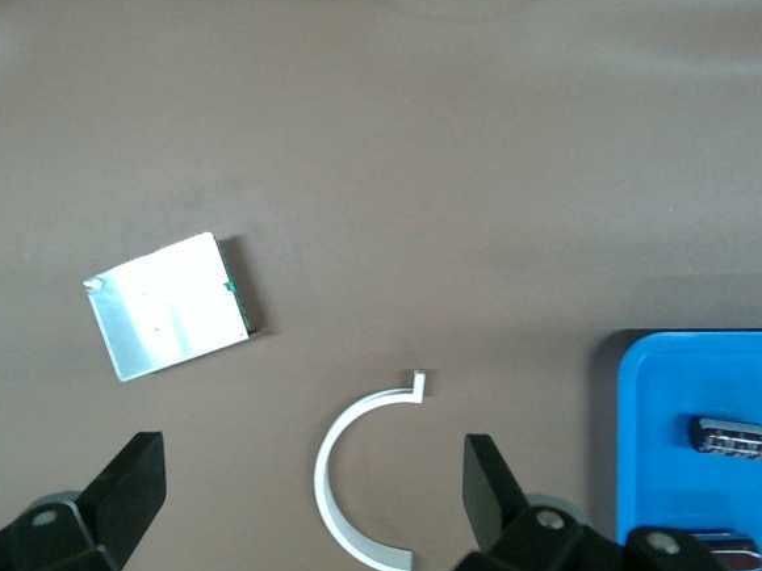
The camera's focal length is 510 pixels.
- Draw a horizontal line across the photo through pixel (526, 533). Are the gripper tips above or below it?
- Above
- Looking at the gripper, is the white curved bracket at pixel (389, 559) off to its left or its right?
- Right
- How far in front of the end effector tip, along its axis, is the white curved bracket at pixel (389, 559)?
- Roughly 27.4 cm
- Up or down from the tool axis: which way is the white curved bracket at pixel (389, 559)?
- Down
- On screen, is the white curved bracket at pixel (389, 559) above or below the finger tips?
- Below
